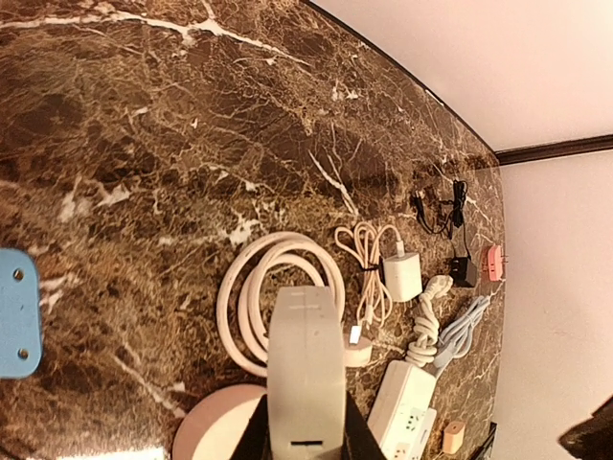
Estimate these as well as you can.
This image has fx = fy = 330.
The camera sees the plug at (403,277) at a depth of 31.0 cm.
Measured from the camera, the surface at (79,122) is 15.4 cm away.
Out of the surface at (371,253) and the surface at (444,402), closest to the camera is the surface at (371,253).
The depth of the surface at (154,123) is 18.6 cm.
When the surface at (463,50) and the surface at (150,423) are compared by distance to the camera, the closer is the surface at (150,423).
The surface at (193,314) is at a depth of 19.7 cm.
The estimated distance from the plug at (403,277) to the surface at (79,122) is 29.9 cm.
